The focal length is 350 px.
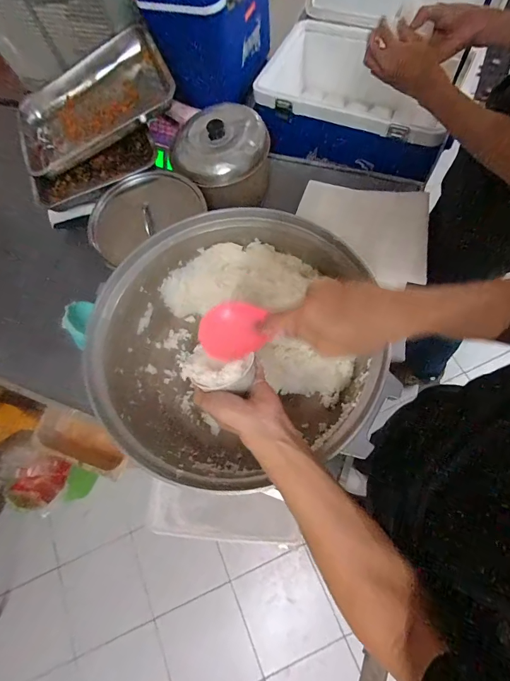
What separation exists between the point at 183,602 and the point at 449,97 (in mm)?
1628

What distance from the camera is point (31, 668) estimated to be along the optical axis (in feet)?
3.965

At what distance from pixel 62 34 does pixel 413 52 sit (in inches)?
33.30

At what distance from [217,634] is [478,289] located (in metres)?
1.425

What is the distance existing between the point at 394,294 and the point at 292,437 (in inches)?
7.47

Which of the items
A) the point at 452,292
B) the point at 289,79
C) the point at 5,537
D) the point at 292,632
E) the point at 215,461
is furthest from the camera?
the point at 5,537

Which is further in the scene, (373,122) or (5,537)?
(5,537)

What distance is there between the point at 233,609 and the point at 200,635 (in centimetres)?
13.8

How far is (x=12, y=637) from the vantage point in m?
1.223

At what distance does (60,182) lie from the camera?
2.715ft

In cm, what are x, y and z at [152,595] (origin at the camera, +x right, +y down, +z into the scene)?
(-38.1, 94.6, 131.7)

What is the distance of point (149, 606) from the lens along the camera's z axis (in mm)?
1301

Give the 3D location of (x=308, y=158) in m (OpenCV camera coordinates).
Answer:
(0.139, -0.473, 0.925)

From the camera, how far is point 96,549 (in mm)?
1333

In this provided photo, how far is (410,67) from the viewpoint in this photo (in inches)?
24.65

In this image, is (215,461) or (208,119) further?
(208,119)

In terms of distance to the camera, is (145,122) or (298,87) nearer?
(145,122)

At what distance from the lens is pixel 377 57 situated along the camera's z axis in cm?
62.7

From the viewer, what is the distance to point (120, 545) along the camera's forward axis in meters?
1.357

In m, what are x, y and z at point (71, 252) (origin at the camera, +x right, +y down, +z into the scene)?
(-0.584, -0.280, 1.130)

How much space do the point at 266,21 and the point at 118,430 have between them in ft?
3.515

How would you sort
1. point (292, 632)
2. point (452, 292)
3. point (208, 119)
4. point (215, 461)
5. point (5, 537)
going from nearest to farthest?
point (452, 292) → point (215, 461) → point (208, 119) → point (292, 632) → point (5, 537)

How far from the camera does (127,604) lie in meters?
1.303
